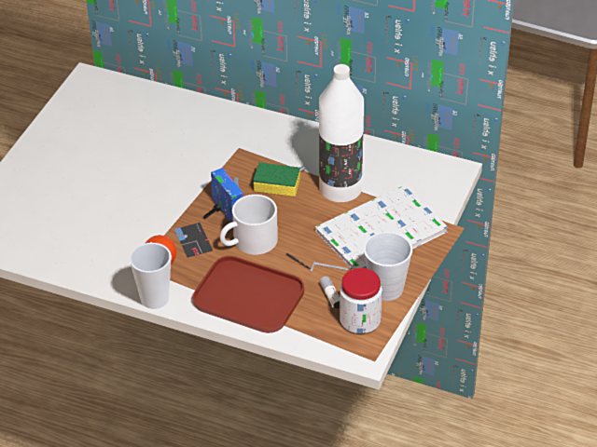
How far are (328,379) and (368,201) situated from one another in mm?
916

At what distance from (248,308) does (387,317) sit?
0.868 ft

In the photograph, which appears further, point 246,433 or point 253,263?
point 246,433

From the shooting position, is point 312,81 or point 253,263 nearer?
point 253,263

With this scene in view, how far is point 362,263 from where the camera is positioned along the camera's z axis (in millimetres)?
3101

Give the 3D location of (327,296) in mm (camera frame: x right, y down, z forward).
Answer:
(56, 140, 3040)

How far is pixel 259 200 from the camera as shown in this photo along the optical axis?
3151 millimetres

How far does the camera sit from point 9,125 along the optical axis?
474.9 cm

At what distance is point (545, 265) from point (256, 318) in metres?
1.49

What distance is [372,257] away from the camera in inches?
119.85

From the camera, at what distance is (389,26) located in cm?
328.0

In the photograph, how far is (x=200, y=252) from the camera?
3145 mm

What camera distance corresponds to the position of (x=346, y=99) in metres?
3.08

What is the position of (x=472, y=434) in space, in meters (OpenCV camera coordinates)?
(0.426, 0.517, 3.896)

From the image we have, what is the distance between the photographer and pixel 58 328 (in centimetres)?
416.3

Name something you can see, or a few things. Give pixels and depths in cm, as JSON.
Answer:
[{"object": "sponge", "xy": [276, 179], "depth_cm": 324.8}, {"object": "jar", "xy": [360, 301], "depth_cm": 292.4}]

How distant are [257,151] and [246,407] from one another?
86.1 cm

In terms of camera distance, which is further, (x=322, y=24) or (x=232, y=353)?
(x=232, y=353)
